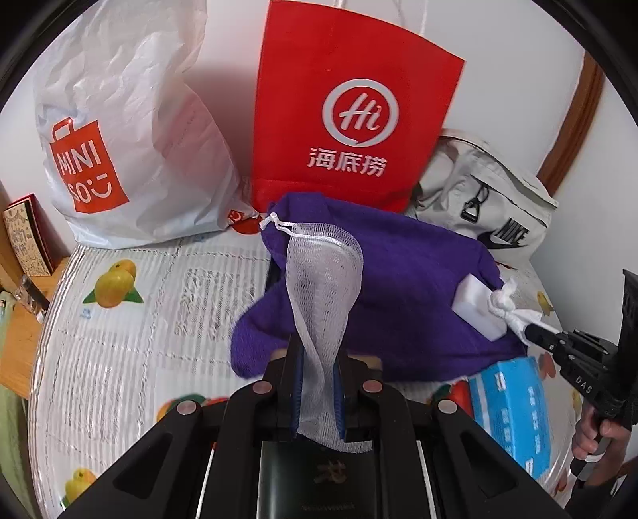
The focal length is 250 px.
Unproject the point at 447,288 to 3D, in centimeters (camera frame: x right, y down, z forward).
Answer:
(17.8, 1.5, 29.7)

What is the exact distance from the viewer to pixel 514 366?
18.1 centimetres

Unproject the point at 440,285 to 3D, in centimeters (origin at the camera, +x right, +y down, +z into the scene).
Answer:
(16.7, 1.1, 29.8)

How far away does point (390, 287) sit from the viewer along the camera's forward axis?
278 millimetres

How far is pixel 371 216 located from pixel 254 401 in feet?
0.945

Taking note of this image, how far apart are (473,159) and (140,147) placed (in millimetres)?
390

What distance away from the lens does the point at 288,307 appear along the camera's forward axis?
0.686 ft

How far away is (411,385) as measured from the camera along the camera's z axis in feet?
0.707

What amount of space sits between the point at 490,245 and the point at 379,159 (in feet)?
0.804

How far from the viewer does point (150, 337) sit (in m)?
0.190

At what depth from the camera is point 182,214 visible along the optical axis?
0.734 ft

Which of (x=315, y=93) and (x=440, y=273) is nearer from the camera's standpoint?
(x=315, y=93)

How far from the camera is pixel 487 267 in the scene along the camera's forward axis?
31.1 cm

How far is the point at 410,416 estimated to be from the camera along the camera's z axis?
0.200ft

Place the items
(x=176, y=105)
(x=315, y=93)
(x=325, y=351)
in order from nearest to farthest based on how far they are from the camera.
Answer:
(x=325, y=351) < (x=176, y=105) < (x=315, y=93)

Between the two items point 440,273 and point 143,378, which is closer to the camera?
point 143,378

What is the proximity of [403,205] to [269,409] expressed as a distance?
0.343 m
